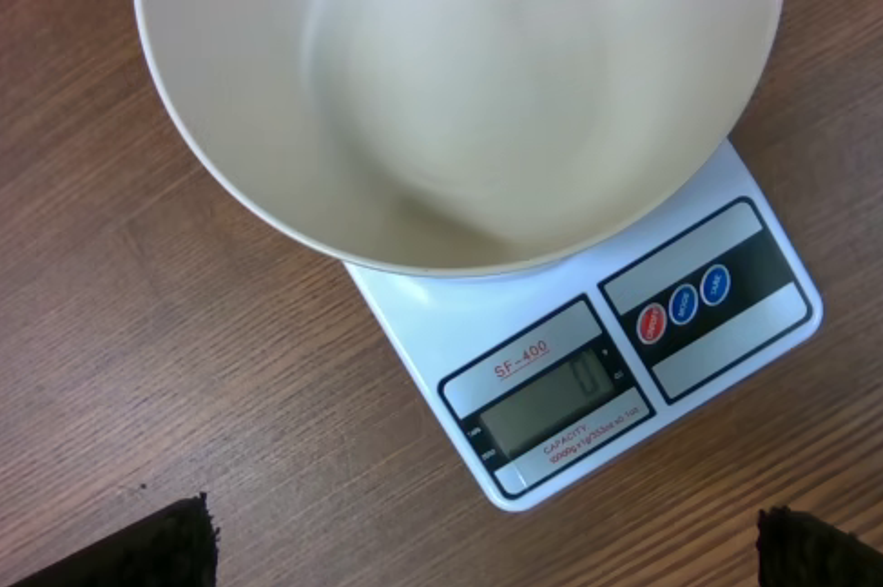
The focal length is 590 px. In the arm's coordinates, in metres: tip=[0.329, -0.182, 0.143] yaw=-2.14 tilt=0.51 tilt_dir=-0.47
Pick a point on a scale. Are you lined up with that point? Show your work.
Scale: pixel (566, 354)
Spot straight below the gripper: (517, 431)
Offset right in the image ≈ 0.019 m
Offset up in the image ≈ 0.030 m
Image right, in the arm's axes = (cos(yaw), sin(yaw)) = (cos(-2.14), sin(-2.14)) = (-0.539, -0.842)
Image up, in the arm's axes = (-sin(yaw), cos(yaw)) = (0.842, -0.539)
Move = offset right × image right + offset up × image up = 0.019 × (-0.539, -0.842) + 0.030 × (0.842, -0.539) = (0.015, -0.032) m
New position = tip + move = (0.329, -0.182) + (0.015, -0.032) = (0.344, -0.214) m
Distance to move = √(0.015² + (-0.032)²) = 0.035 m
Lined up (within 0.02 m)? 0.035 ≥ 0.02, so no
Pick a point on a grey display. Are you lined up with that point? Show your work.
Grey display: pixel (570, 390)
Spot straight below the gripper: (517, 431)
Offset right in the image ≈ 0.021 m
Offset up in the image ≈ 0.016 m
Image right, in the arm's axes = (cos(yaw), sin(yaw)) = (cos(-2.14), sin(-2.14)) = (-0.539, -0.842)
Image up, in the arm's axes = (-sin(yaw), cos(yaw)) = (0.842, -0.539)
Move = offset right × image right + offset up × image up = 0.021 × (-0.539, -0.842) + 0.016 × (0.842, -0.539) = (0.002, -0.026) m
New position = tip + move = (0.329, -0.182) + (0.002, -0.026) = (0.331, -0.208) m
Distance to move = √(0.002² + (-0.026)²) = 0.026 m
Lined up (within 0.02 m)? 0.026 ≥ 0.02, so no
